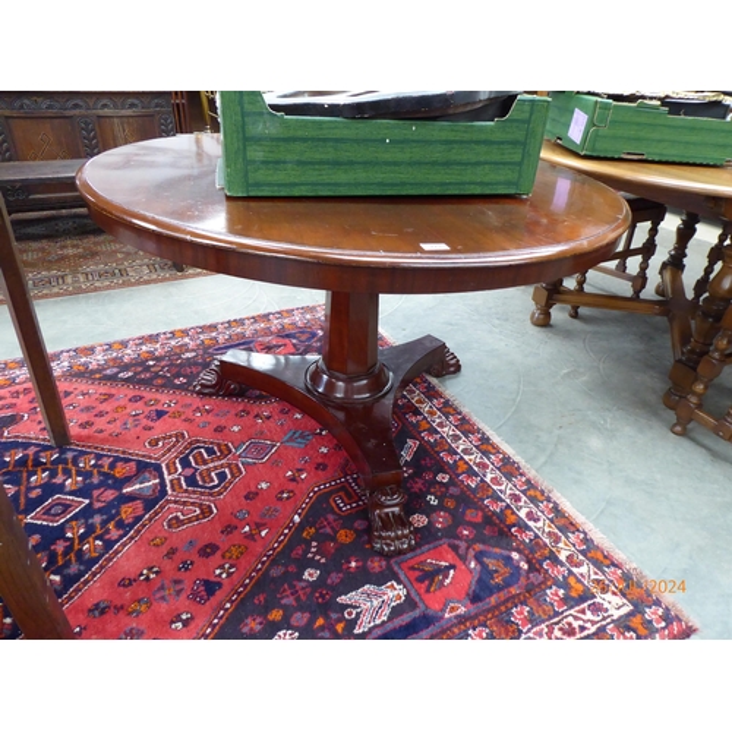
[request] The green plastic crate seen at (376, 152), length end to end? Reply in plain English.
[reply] Approximately 1.9 feet.
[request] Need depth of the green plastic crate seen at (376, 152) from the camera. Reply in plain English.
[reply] 4.2 feet from the camera.
